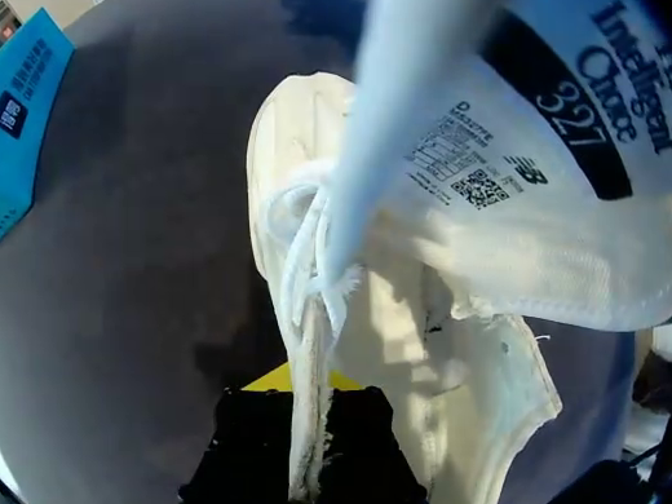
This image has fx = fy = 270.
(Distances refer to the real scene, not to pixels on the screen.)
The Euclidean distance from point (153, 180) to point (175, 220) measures 43 mm.
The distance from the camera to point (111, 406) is 129 mm.
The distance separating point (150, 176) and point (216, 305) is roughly 115 mm.
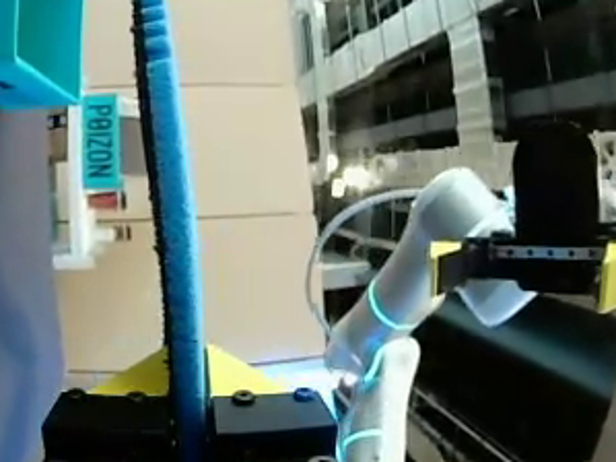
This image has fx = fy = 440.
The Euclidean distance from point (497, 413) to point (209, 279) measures 4252 mm.
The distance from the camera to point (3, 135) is 576 mm.
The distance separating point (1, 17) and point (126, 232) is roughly 1905 mm.
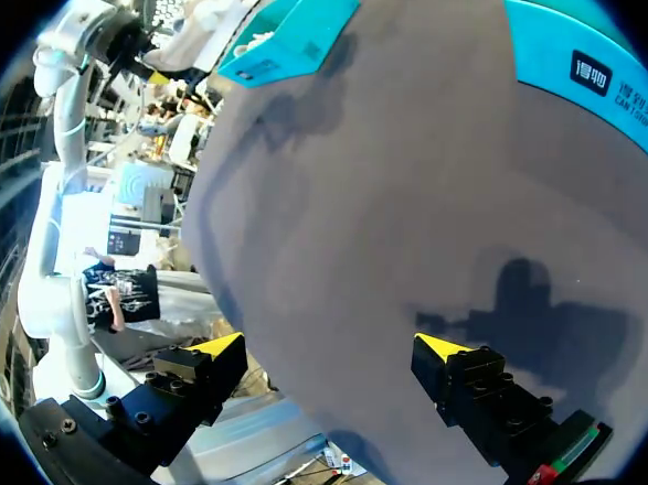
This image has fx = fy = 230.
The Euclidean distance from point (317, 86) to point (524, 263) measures 484 mm.
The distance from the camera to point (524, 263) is 177 mm.
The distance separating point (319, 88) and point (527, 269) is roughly 477 mm.
